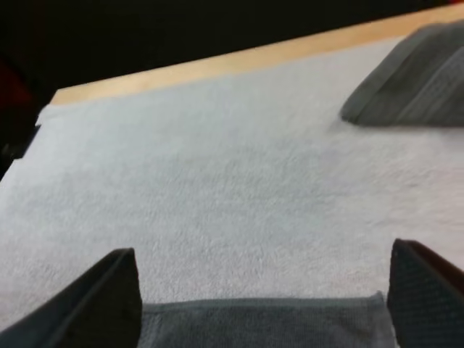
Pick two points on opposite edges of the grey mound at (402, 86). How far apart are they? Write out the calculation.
Real size: about 7.8 cm
Endpoints: (402, 40), (402, 125)
Size in the image = 125 - 40 = 85 px
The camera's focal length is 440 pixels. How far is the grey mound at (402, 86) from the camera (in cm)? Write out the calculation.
Depth = focal length * real size / size in the image = 440 * 7.8 / 85 = 40.4 cm
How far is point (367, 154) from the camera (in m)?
0.43
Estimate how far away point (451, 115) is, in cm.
39.0
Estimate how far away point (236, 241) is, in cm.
44.0
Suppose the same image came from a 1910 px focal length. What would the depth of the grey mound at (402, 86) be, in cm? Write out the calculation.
Depth = focal length * real size / size in the image = 1910 * 7.8 / 85 = 175.3 cm
